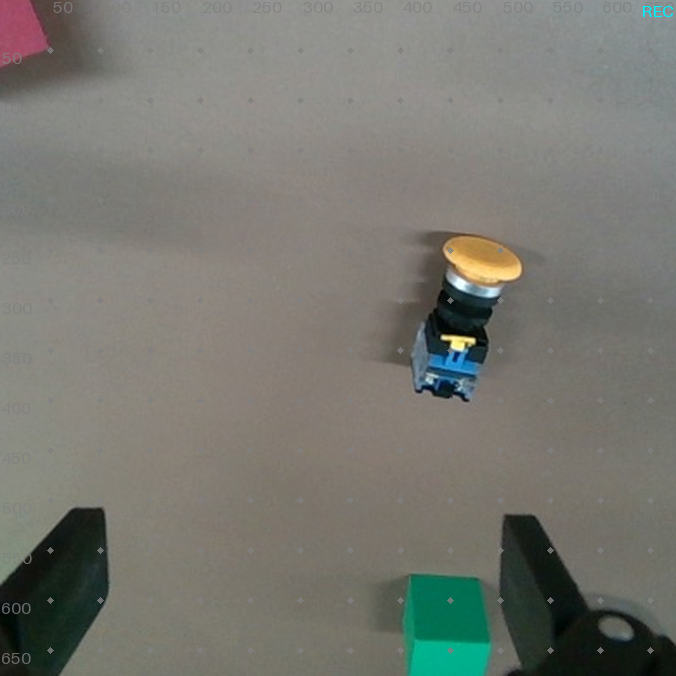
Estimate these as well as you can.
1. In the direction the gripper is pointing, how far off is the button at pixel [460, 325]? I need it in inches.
6.7
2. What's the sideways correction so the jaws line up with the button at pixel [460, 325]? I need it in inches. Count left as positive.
-2.6
